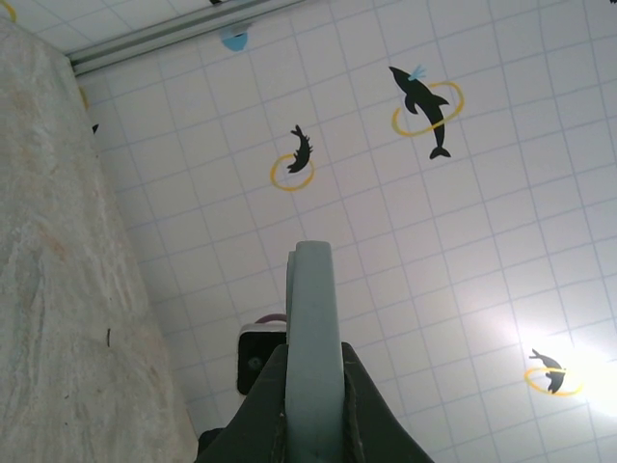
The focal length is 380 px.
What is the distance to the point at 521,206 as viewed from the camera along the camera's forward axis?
69.4 cm

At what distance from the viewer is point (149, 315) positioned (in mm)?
618

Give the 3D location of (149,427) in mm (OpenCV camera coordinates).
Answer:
(-220, 271, 523)

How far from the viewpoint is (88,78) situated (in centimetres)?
66.6

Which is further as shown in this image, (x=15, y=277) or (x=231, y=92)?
(x=231, y=92)

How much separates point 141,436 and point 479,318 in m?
0.599

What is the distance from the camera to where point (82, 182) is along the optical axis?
0.539 metres

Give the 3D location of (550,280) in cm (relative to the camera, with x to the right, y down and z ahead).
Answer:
(46.0, 8.8, 70.6)

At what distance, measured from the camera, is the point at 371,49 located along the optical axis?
669 mm

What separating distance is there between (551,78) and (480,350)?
20.32 inches

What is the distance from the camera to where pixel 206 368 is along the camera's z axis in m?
0.714

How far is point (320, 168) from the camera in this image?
0.689 meters

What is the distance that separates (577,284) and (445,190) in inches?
12.26

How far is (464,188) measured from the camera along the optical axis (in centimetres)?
69.2

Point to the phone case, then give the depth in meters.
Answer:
(313,318), 0.086 meters

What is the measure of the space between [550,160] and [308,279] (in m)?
0.753

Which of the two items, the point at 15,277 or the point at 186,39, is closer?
the point at 15,277

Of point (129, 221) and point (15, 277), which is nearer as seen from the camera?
point (15, 277)
